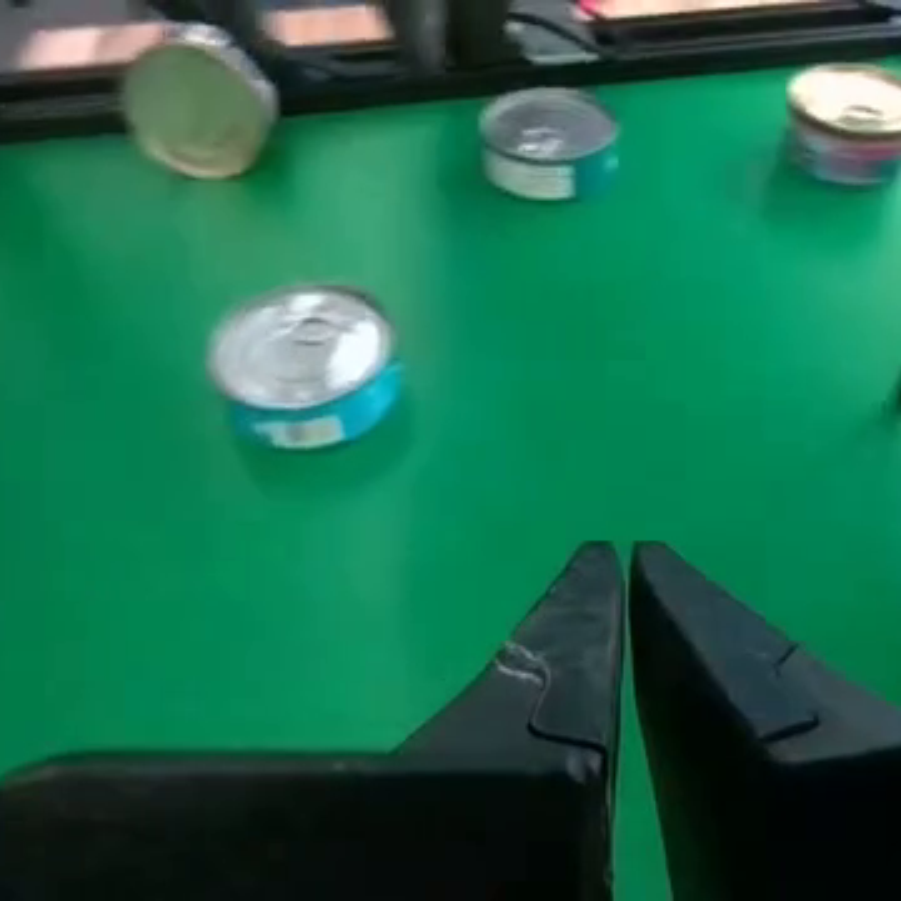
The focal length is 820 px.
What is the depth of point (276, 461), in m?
0.376
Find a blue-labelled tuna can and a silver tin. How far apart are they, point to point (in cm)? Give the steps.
Blue-labelled tuna can: pixel (551, 128), depth ≈ 50.6 cm
Silver tin: pixel (196, 88), depth ≈ 48.1 cm
Difference in the image plane ≈ 21.1 cm
Depth difference = 50.6 - 48.1 = 2.5 cm
Total distance = √(difference in the image plane² + depth difference²) = √(21.1² + 2.5²) = 21.2 cm
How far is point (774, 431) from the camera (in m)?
0.389
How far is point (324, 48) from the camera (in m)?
0.593
